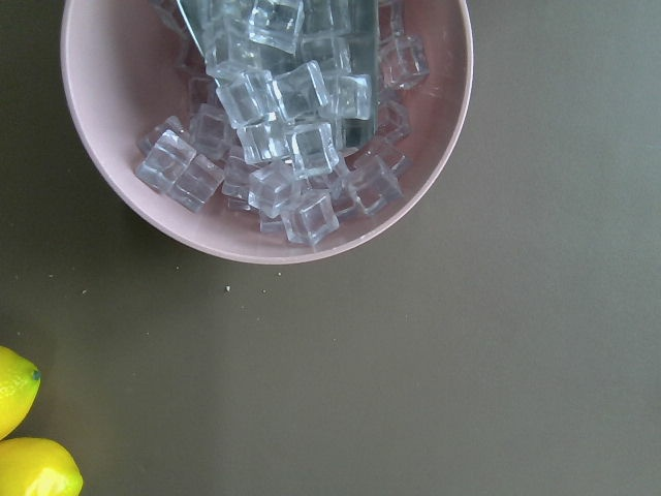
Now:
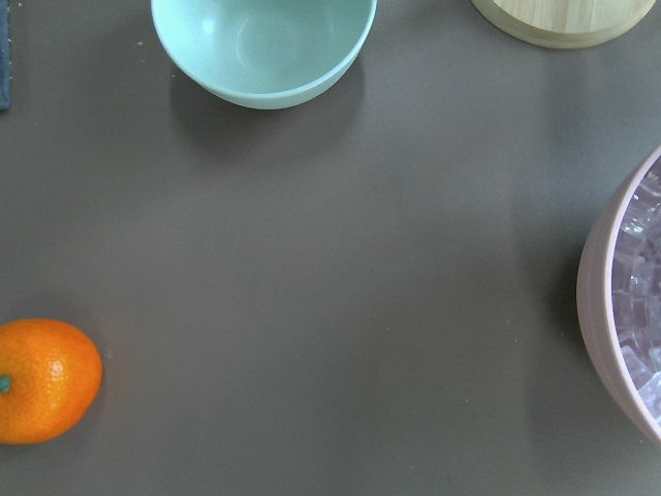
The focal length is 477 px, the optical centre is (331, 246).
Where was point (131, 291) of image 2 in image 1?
out of view
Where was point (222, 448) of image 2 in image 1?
out of view
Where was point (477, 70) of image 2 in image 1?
out of view
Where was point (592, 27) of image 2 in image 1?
out of view
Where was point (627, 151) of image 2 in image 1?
out of view
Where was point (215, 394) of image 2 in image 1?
out of view
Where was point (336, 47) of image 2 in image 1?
out of view
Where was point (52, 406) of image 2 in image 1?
out of view
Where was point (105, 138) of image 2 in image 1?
out of view
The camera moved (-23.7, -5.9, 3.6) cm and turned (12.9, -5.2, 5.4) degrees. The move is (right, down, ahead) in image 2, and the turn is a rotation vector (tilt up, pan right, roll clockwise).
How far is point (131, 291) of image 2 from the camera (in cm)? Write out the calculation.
Match in image 1: out of view, so can't triangulate
Depth by eye ≈ 32.0 cm
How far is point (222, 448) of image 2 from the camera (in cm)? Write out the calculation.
Match in image 1: out of view, so can't triangulate
Depth by eye ≈ 30.5 cm
